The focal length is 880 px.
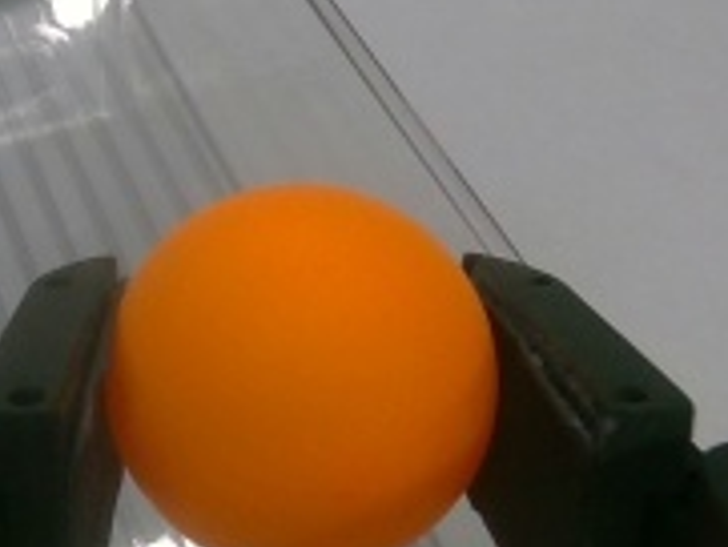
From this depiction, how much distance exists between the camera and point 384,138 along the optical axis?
0.24 m

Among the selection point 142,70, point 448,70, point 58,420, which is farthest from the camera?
point 448,70

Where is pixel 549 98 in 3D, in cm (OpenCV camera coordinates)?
(5.1, -5.0, 26.2)

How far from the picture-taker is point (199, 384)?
70mm

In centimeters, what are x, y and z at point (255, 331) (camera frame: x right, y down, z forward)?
(-0.9, 0.5, 6.8)

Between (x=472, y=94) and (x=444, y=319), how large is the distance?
0.19m

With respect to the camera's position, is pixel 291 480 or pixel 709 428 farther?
pixel 709 428

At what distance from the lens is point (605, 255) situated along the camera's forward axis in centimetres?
23.6

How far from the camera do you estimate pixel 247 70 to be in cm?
24.4

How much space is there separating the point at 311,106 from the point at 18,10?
0.09 m

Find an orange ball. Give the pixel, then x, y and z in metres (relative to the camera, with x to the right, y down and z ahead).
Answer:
[303,376], at (-0.005, 0.008, 0.068)

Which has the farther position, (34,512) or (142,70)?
(142,70)

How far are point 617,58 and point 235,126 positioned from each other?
0.391ft

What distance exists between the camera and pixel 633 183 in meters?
0.25

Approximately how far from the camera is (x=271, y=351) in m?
0.07

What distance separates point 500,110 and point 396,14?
4.5 centimetres

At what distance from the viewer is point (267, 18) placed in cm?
25.6

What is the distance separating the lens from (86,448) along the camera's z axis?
7.5cm
